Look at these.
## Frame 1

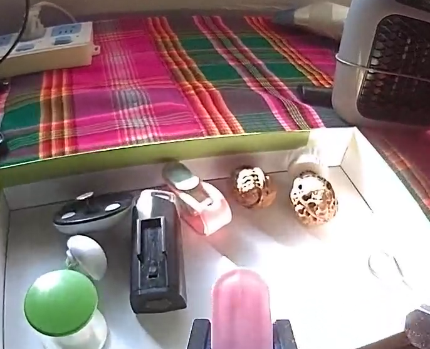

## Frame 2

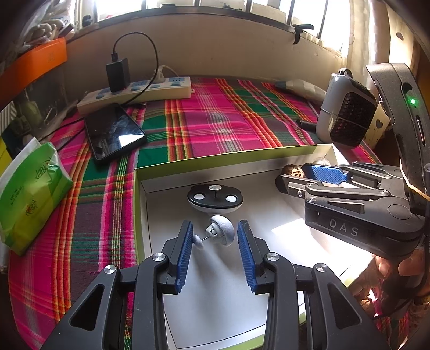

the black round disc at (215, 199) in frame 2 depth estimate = 13.2 cm
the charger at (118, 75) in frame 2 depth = 23.1 cm
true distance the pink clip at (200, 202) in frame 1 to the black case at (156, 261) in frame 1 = 5.0 cm
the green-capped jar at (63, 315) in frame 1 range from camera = 14.3 cm
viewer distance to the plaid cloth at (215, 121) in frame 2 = 23.9 cm
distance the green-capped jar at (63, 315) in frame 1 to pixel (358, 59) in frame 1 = 27.6 cm
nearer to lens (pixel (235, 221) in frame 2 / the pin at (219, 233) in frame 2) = The pin at (219, 233) in frame 2
